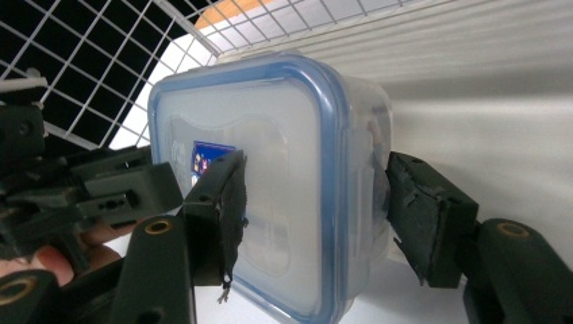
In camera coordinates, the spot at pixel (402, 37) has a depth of 18cm.
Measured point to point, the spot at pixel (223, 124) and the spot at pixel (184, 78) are 4cm apart.
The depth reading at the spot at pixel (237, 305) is 18cm.
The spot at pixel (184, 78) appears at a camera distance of 12cm.
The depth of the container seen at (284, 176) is 8cm.
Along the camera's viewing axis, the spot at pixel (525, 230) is 6cm out.
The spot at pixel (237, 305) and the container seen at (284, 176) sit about 14cm from each other.
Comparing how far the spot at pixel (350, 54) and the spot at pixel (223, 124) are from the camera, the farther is the spot at pixel (350, 54).
